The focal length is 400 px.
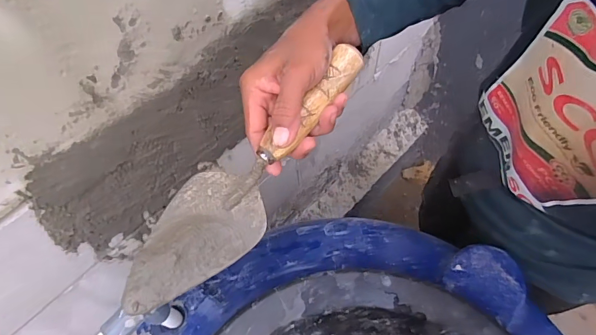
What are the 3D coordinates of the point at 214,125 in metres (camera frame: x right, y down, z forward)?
(-0.127, -0.064, 0.603)

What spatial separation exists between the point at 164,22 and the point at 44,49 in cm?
12.4

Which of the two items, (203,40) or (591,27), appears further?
(203,40)

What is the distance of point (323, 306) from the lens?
1.457 ft

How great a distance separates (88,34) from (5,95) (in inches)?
3.54

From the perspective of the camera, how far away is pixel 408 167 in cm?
151.3

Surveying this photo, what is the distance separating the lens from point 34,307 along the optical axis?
1.819ft

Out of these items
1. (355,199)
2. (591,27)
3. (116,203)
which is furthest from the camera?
(355,199)

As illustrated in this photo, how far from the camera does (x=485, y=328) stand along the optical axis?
428 millimetres

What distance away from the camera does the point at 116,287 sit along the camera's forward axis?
681 mm

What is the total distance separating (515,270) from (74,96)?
56.1 cm

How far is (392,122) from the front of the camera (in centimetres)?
134.5

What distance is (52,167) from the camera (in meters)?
0.433

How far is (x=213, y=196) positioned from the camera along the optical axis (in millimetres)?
393

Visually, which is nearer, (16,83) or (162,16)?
(16,83)

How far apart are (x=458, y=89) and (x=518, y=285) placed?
2.549 ft

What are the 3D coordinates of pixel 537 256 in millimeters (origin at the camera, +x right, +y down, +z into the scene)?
(301, 112, 497)

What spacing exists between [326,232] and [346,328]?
0.546 ft

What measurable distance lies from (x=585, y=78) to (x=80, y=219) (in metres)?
0.548

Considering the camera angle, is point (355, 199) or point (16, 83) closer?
point (16, 83)

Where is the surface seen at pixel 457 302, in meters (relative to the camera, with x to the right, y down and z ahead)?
(0.179, 0.152, 0.445)

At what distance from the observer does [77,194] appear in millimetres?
482

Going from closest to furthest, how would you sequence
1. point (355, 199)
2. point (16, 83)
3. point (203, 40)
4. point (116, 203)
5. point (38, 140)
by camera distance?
1. point (16, 83)
2. point (38, 140)
3. point (203, 40)
4. point (116, 203)
5. point (355, 199)
